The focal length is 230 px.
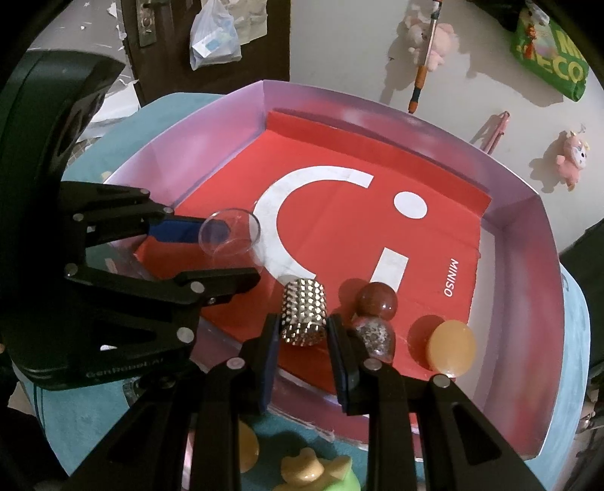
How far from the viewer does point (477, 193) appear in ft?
0.551

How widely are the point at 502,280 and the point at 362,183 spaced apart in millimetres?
163

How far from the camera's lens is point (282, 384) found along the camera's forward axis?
120 millimetres

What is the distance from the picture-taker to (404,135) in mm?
176

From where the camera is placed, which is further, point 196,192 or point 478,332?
point 196,192

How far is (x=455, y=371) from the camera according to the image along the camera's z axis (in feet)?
0.348

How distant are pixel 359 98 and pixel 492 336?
0.234 metres

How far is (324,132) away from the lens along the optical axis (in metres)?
0.207

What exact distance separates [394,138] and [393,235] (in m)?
0.097

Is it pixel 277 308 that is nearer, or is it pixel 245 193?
pixel 277 308

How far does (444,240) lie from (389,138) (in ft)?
0.352

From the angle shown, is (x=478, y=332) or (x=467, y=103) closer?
(x=478, y=332)

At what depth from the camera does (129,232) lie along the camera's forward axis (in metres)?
0.110

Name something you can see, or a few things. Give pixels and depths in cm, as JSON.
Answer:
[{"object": "glitter ball", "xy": [373, 335], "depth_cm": 11.1}, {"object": "amber disc", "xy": [451, 347], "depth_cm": 11.3}, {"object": "studded roller", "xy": [304, 317], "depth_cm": 11.1}, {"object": "brown ball", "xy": [377, 300], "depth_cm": 12.4}]

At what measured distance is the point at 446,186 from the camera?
183 millimetres

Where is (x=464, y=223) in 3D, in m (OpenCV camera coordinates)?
(0.151, -0.036, 0.176)

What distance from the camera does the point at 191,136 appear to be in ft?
0.533

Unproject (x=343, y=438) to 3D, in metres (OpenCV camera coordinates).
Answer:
(0.018, 0.077, 0.078)
